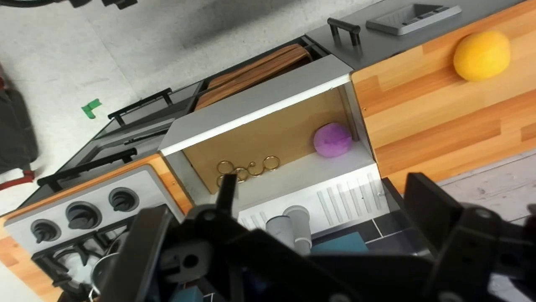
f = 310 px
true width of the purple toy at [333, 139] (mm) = 73
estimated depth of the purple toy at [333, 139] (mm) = 581
